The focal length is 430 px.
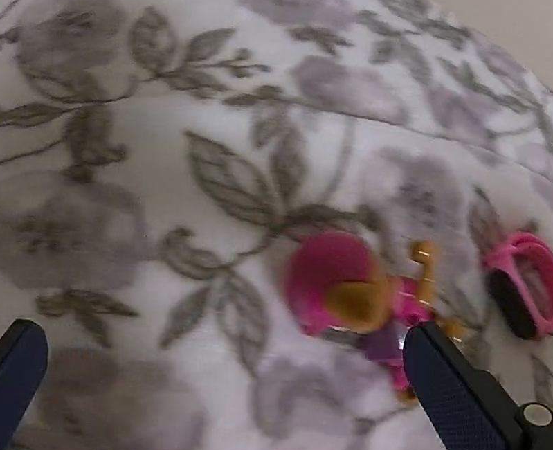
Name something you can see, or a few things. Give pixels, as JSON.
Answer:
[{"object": "pink wristband", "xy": [529, 281]}]

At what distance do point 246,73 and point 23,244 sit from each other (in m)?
0.14

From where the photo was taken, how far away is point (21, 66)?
179mm

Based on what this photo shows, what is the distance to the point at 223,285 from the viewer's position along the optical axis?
168 mm

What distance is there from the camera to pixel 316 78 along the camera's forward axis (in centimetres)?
22.1

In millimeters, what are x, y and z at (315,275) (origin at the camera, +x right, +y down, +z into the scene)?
(14, 18, 147)

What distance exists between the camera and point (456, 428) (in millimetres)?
83

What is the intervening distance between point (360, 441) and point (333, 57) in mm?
198

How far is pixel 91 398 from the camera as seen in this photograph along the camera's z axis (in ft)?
0.46

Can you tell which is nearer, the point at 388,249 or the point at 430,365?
the point at 430,365

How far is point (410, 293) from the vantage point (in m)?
0.16

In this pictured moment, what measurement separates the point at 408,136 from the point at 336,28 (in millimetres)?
83

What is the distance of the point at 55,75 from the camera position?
18.2cm

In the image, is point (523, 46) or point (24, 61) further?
point (523, 46)

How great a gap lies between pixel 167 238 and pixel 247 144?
0.06 m

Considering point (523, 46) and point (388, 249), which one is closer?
point (388, 249)

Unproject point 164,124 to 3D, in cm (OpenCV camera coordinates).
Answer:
(-5.1, -4.6, 18.7)

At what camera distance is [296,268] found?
0.15 metres
